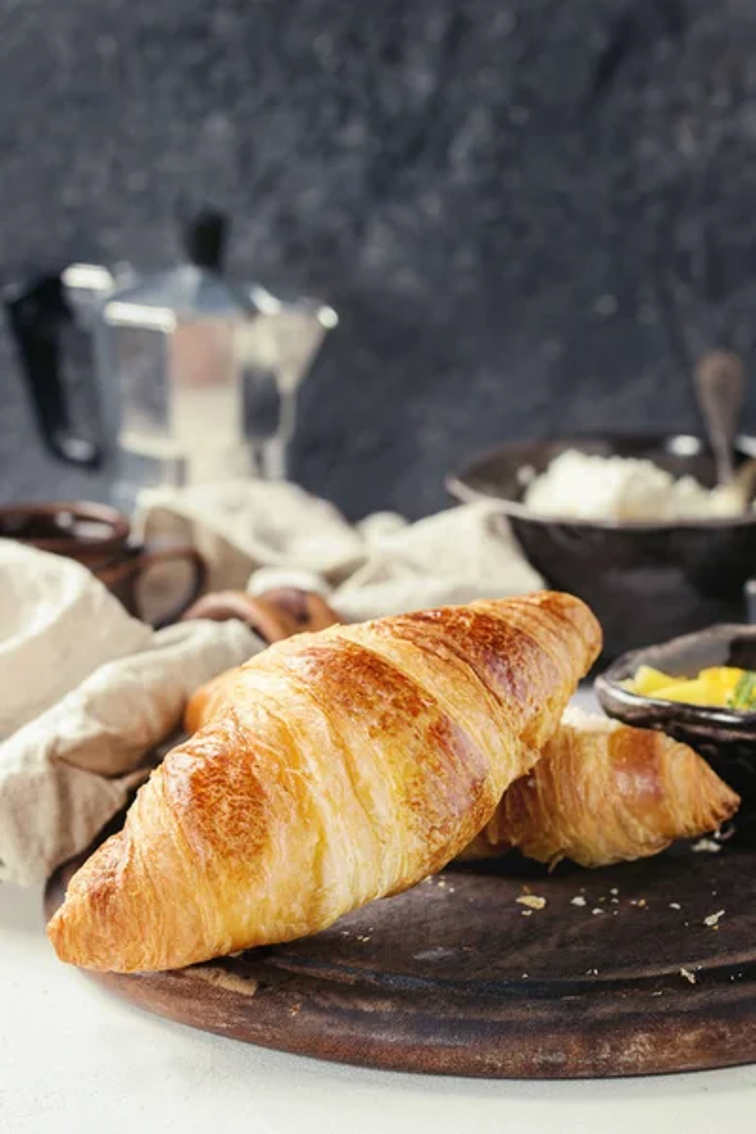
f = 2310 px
Planning a pinch grasp on the golden baked croissant @ (327, 781): how wide is it?
Around 0.077 meters
how long is the golden baked croissant @ (327, 781)
Around 0.178 meters
What's the real length of the white cottage cheese, longest dimension?
Around 0.086 meters
